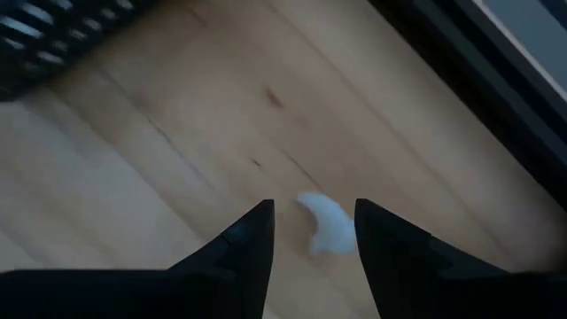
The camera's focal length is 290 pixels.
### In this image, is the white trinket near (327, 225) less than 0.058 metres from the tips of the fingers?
yes

